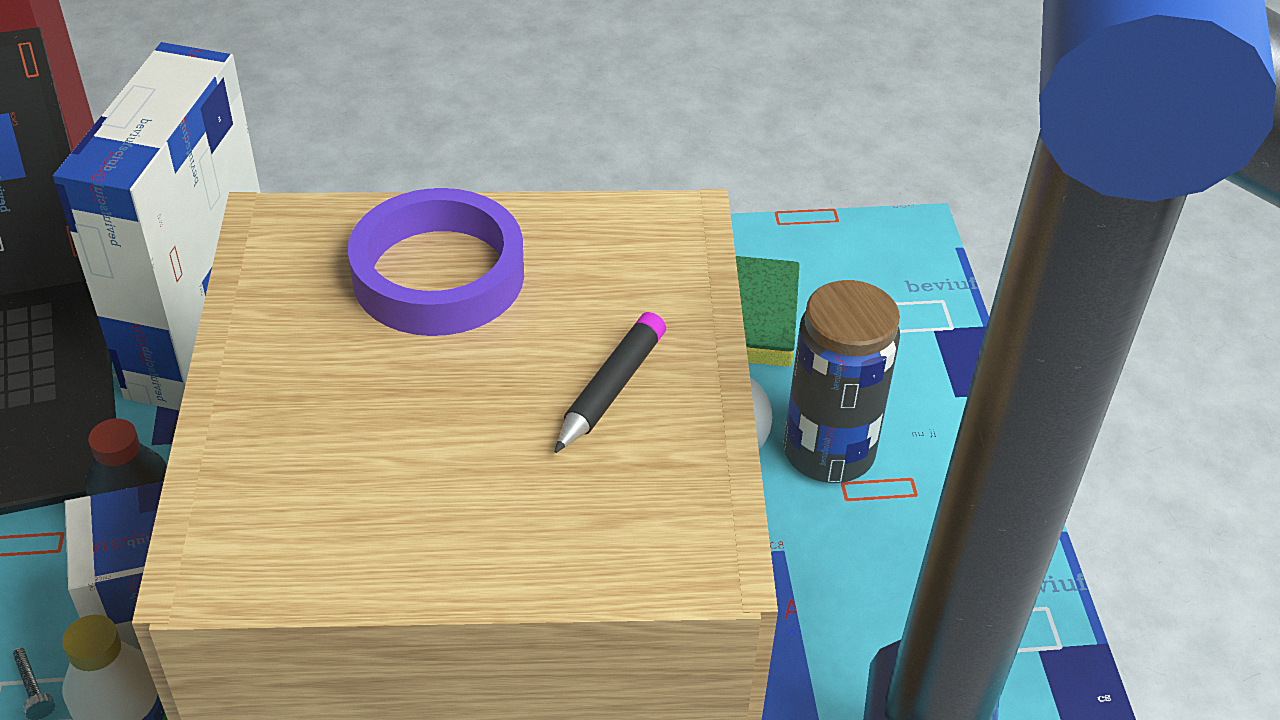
Depth to the point at [852, 697], please.
A. 4.634 meters
B. 2.207 meters
C. 1.052 meters
C.
Work out how far the jar at [841, 380] is from the camera's viewpoint.
A. 1.863 meters
B. 3.176 meters
C. 1.093 meters
D. 5.414 meters
C.
depth from camera for the sponge at [768, 308]
A. 2.482 meters
B. 4.822 meters
C. 1.277 meters
D. 9.371 meters
C.
